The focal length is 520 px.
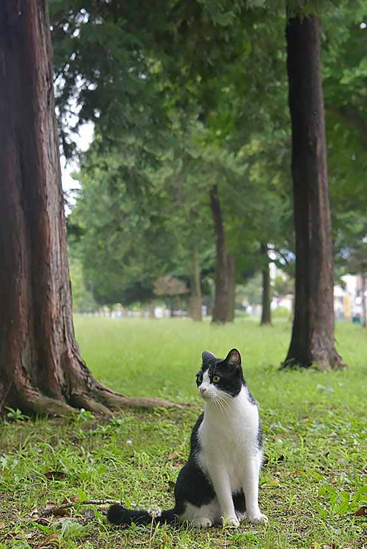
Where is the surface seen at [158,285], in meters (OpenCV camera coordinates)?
(-1.70, 0.78, 35.63)

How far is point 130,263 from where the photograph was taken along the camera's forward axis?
2784 centimetres

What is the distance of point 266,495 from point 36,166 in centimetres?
417

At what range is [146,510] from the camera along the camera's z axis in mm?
3160

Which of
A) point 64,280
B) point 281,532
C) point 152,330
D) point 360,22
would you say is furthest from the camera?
point 152,330

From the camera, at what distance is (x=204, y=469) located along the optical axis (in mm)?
3093

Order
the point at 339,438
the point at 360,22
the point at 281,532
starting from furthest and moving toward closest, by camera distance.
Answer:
the point at 360,22, the point at 339,438, the point at 281,532

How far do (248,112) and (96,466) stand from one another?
959cm

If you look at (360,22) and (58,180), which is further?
(360,22)

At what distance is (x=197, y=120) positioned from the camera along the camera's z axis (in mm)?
21576

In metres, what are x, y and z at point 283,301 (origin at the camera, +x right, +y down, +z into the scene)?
(12.36, 3.35, 64.21)

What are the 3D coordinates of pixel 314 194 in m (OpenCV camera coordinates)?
(2.35, -1.44, 9.32)

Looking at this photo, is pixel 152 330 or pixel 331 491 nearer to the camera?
pixel 331 491

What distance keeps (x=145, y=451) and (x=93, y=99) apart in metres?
6.43

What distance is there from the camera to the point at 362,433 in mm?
5167

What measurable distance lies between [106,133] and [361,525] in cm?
812

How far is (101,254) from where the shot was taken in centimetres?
2738

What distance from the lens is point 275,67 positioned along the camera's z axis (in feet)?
35.3

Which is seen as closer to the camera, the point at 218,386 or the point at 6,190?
the point at 218,386

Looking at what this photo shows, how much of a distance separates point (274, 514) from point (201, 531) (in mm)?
539

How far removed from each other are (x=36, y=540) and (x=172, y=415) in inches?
118

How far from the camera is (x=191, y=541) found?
287cm

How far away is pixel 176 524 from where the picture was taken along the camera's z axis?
3126 mm
